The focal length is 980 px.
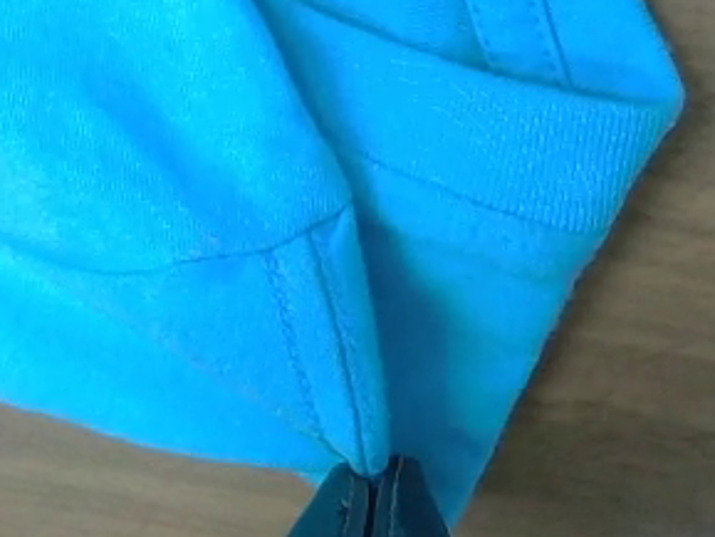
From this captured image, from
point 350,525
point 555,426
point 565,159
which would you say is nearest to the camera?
point 350,525

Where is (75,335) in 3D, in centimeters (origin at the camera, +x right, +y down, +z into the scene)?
(-4.8, 1.2, 16.8)

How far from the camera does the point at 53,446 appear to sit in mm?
185

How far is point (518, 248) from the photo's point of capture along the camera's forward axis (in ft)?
0.461

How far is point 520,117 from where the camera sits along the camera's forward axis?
0.444ft

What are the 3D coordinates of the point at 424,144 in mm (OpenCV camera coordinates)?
(10, -17, 142)

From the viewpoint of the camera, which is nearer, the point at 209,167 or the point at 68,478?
the point at 209,167

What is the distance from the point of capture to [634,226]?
0.142m

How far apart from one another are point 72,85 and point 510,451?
89 millimetres

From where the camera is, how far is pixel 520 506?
0.526 ft

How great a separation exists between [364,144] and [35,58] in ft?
0.172

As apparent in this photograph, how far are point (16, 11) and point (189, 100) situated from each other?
30mm

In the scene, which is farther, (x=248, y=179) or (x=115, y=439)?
(x=115, y=439)

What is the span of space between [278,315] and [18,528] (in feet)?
0.267

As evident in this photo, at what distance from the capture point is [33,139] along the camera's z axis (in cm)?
15.6

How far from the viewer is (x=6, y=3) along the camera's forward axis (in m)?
0.153

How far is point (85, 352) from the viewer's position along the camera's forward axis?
16.9 cm

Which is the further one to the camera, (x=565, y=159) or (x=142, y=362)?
(x=142, y=362)

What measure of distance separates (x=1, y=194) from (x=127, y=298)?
1.00 inches

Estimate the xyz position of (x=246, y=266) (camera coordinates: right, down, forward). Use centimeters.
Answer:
(-1.7, 0.0, 15.4)

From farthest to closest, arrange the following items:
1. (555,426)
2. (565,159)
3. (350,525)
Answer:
(555,426) > (565,159) > (350,525)

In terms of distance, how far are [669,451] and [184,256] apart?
0.270ft

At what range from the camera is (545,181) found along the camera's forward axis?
0.447ft
